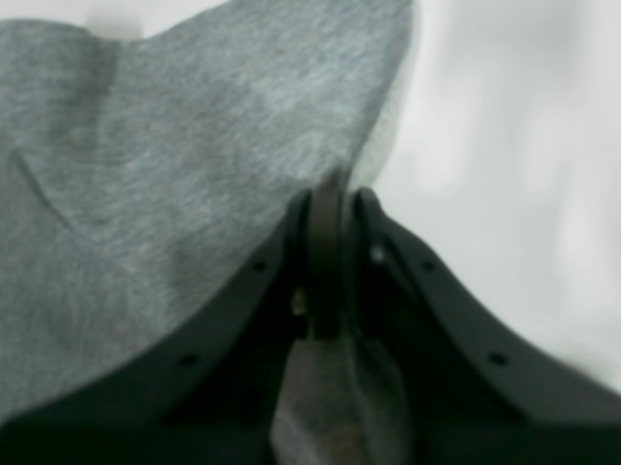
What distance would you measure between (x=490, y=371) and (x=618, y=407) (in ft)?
0.057

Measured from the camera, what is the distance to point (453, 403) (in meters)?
0.062

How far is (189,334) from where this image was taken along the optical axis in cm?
6.5

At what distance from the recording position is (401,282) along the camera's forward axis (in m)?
0.079

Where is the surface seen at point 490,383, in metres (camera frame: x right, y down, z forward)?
(0.027, 0.023, 0.050)

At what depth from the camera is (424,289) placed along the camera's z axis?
71 millimetres

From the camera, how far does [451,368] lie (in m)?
0.060

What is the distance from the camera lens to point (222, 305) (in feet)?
0.240

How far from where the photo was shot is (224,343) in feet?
0.205

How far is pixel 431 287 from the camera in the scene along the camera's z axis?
2.82 inches

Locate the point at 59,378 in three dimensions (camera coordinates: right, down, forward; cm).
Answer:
(-8.6, 5.0, 13.0)

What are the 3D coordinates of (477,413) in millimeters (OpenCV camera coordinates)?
(27, 29, 54)

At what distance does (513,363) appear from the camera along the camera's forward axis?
0.175ft

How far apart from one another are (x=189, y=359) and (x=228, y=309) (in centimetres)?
1.3
